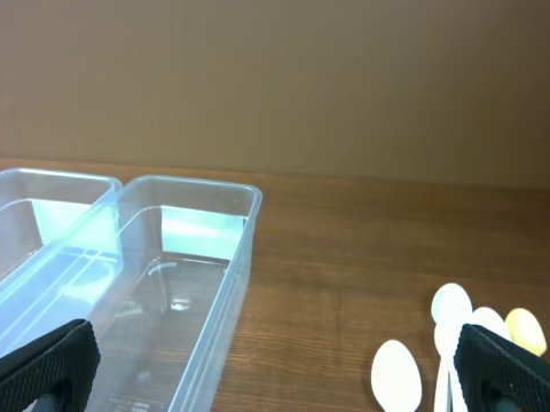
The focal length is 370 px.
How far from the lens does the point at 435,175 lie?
628 mm

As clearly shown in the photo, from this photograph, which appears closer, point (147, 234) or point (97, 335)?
point (97, 335)

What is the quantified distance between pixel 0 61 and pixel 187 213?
45.0cm

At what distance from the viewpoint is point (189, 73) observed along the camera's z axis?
56.7 cm

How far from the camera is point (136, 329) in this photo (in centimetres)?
33.2

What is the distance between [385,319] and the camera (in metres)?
0.353

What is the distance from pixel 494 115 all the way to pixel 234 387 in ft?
1.788

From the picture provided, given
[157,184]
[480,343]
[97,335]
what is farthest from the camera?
[157,184]

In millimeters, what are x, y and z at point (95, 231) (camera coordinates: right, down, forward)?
(-171, 25, 354)

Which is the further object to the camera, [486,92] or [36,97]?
[36,97]

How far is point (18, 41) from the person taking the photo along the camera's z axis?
557 millimetres

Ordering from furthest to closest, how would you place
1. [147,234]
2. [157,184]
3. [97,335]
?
1. [147,234]
2. [157,184]
3. [97,335]

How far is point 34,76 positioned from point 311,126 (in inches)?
17.50

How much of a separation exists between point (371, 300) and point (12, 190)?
38.5cm

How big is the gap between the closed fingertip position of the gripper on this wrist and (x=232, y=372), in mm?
228

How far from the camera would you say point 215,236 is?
39.5cm

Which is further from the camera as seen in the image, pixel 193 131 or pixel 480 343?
pixel 193 131

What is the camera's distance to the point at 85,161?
648 mm

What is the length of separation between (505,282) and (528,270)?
0.143 feet

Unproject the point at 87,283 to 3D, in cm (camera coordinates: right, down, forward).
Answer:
(-19.1, 7.9, 37.8)

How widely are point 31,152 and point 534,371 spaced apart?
763 millimetres

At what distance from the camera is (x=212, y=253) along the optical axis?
408 millimetres

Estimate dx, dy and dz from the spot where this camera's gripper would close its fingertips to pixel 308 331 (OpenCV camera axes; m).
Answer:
(0.031, 0.079, 0.242)

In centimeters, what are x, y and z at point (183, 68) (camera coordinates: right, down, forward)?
(-13.8, -20.9, 56.2)

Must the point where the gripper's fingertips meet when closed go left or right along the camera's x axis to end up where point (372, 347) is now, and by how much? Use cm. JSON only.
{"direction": "right", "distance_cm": 8.6}

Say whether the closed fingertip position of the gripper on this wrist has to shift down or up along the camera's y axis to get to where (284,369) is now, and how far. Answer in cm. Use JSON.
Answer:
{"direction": "down", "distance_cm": 9.8}

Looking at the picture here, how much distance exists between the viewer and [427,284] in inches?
15.72
